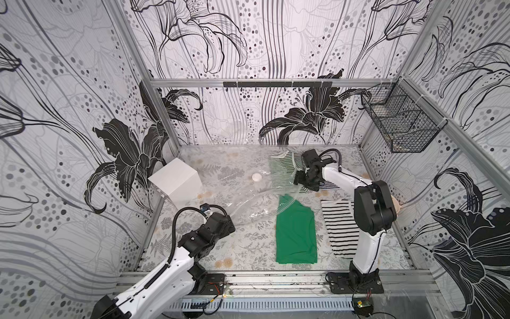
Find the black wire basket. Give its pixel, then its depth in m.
(404, 115), 0.918 m
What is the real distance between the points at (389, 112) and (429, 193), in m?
0.412
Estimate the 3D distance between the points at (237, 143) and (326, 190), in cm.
62.0
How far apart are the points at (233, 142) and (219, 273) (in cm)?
75.2
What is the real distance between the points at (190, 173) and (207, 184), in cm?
14.8
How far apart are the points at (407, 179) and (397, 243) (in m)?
0.290
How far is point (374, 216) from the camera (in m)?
0.525
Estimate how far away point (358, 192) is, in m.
0.525
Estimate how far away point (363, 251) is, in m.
0.605
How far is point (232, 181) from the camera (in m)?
1.065
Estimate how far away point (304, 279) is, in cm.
76.6
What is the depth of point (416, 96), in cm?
81.8
